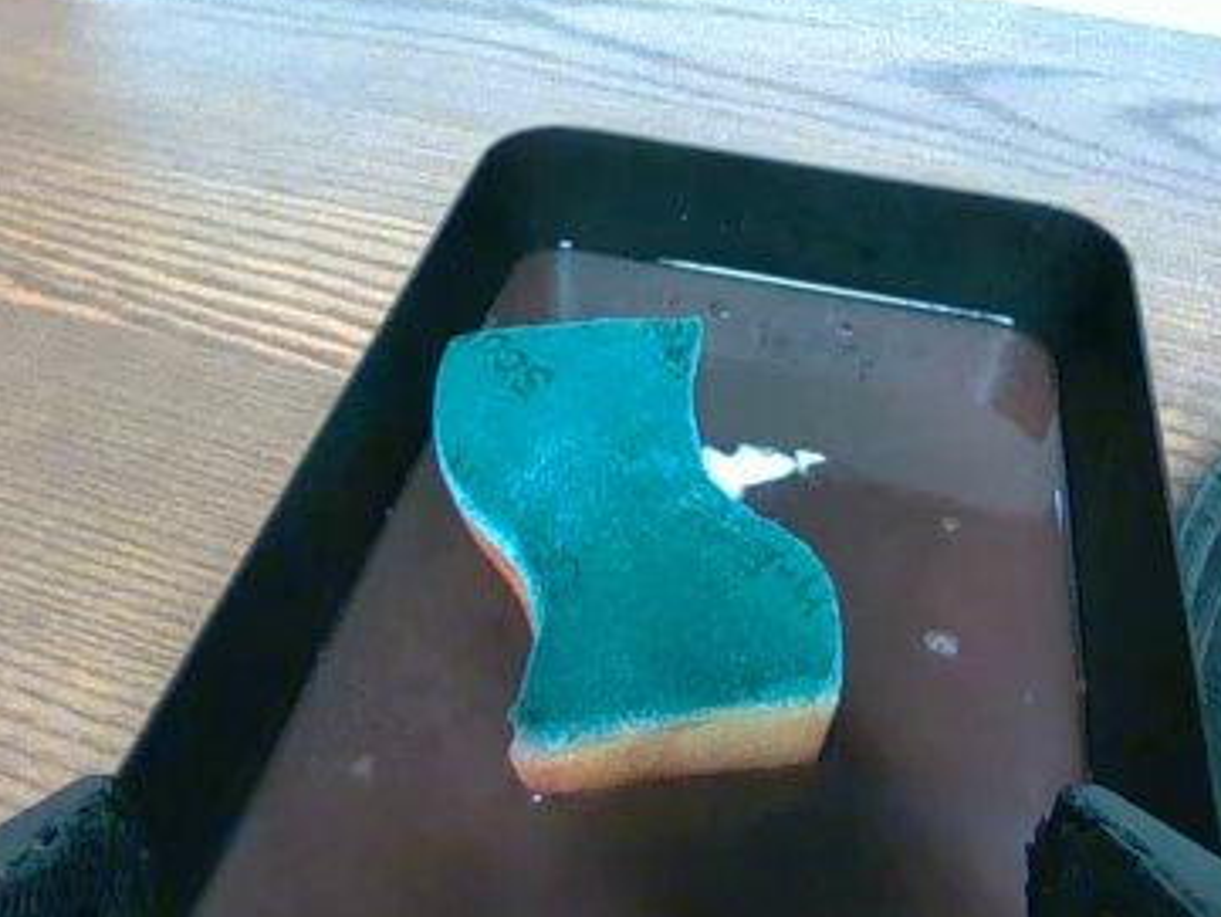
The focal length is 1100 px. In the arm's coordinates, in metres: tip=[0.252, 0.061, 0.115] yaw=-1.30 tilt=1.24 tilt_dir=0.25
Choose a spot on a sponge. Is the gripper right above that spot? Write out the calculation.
Sponge: pixel (634, 560)
Spot straight below the gripper: below the image
Offset right in the image ≈ 0.015 m
Offset up in the image ≈ 0.110 m
Image right, in the arm's axes = (cos(yaw), sin(yaw)) = (cos(-1.30), sin(-1.30)) = (0.267, -0.964)
Image up, in the arm's axes = (-sin(yaw), cos(yaw)) = (0.964, 0.267)
Move = offset right × image right + offset up × image up = 0.015 × (0.267, -0.964) + 0.110 × (0.964, 0.267) = (0.110, 0.015) m
Target = tip + move = (0.252, 0.061) + (0.110, 0.015) = (0.362, 0.076) m
Distance to move = √(0.110² + 0.015²) = 0.111 m
Lined up (within 0.02 m)? 0.111 ≥ 0.02, so no
